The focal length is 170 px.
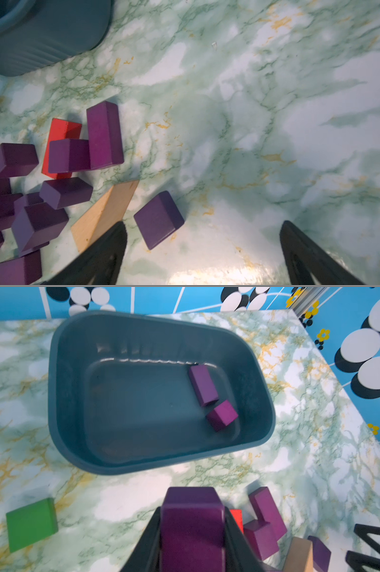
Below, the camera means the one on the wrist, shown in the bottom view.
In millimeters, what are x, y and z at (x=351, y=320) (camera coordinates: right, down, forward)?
(434, -275, 439)

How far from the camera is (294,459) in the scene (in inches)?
11.94

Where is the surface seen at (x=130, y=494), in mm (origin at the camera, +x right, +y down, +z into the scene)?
(-68, 69, 196)

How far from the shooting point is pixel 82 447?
6.91 inches

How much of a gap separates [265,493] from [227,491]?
5.4cm

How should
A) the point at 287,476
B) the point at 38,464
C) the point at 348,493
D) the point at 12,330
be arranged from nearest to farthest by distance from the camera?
the point at 38,464 → the point at 12,330 → the point at 287,476 → the point at 348,493

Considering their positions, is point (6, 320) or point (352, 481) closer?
point (6, 320)

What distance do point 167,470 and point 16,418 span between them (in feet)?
0.557

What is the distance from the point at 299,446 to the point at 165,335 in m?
0.296

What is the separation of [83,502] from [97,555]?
49mm

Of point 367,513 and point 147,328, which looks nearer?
point 147,328

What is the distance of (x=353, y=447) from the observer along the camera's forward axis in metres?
0.379

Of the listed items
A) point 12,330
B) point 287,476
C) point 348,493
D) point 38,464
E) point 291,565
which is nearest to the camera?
point 38,464

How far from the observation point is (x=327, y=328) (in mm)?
486

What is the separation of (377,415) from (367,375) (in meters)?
0.108

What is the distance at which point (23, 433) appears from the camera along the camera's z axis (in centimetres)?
17.4

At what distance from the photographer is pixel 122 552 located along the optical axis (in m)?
0.179

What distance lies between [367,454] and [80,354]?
587mm

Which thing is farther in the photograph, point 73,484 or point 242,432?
point 242,432

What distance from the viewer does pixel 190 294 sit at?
12.12 inches

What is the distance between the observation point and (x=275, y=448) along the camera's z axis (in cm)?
29.5

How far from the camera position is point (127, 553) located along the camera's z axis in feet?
0.592

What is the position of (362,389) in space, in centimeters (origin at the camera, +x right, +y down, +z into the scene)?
(48.4, -10.6, 46.7)
